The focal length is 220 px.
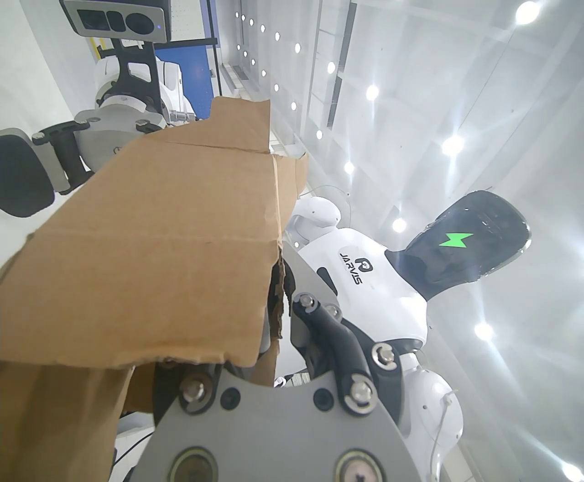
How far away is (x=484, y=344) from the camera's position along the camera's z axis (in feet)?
9.408

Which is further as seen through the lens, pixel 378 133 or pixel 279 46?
pixel 279 46

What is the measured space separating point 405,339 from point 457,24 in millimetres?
4022

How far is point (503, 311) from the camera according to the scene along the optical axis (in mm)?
2569

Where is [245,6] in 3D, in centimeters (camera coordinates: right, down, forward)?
(-87.2, -617.7, 518.6)

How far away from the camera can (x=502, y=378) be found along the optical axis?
8.919 ft

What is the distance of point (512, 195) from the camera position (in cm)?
248.3

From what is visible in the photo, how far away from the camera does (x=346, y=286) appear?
0.395 meters

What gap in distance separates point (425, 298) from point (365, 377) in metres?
0.537

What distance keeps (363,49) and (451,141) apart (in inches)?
92.83

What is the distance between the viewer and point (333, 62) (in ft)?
13.996

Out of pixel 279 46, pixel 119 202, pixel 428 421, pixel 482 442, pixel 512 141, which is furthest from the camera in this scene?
pixel 279 46

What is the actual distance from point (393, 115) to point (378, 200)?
1543 mm

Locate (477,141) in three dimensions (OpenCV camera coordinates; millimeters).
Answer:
(2592, -1361, 2672)

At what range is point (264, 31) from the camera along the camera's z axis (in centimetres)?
547.0

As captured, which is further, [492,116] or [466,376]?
[466,376]

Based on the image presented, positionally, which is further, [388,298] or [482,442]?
[482,442]

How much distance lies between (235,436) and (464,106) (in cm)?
404.6

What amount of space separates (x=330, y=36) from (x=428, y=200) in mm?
3729

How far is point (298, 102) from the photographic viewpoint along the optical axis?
545.2cm

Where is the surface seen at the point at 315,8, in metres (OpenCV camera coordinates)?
(0.721, -4.727, 4.016)

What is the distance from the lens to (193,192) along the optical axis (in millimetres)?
88

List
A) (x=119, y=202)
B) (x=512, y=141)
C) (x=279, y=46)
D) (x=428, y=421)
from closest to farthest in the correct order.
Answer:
(x=119, y=202) → (x=428, y=421) → (x=512, y=141) → (x=279, y=46)
